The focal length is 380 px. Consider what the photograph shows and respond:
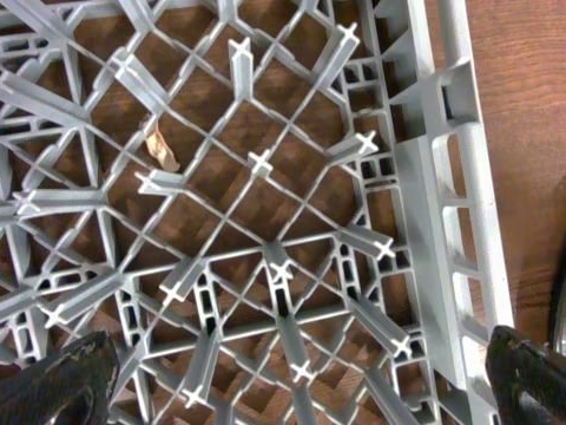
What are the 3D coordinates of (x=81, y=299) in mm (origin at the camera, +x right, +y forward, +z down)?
(-104, 204, 45)

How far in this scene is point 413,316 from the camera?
281 mm

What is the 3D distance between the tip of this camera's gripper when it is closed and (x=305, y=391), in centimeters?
18.8

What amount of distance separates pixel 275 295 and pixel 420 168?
0.13 metres

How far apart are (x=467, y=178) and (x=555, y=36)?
20.2 cm

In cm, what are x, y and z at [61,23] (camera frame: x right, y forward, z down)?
(-13.5, 24.1, -11.6)

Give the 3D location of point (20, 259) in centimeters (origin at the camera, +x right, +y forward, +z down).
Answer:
(-16.8, 25.3, 3.0)

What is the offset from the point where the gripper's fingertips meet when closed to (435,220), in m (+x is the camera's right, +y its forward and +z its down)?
(0.089, 0.134, -0.029)

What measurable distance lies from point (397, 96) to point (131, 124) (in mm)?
180

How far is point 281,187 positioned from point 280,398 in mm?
155

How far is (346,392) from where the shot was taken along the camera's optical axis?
28.4cm

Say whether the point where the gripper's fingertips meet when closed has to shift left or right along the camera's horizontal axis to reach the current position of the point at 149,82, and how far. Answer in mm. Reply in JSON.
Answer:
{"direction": "left", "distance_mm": 77}

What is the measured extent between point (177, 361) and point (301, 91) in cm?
20.9

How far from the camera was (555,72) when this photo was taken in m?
0.29

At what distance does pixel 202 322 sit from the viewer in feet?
0.87

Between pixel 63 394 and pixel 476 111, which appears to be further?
pixel 476 111

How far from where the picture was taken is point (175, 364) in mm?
271

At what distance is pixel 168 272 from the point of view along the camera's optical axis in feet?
0.87

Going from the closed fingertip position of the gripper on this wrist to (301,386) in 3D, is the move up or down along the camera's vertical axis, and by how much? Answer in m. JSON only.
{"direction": "down", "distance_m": 0.088}

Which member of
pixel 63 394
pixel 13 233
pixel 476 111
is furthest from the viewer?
pixel 13 233

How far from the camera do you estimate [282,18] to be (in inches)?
10.62

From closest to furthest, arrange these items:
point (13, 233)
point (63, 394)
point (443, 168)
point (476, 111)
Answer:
point (63, 394)
point (476, 111)
point (443, 168)
point (13, 233)

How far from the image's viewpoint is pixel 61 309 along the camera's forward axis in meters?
0.18

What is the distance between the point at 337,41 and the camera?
0.20 meters

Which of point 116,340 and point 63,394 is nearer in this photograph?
point 63,394

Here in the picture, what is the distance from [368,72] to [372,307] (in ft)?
0.54

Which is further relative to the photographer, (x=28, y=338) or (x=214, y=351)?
(x=28, y=338)
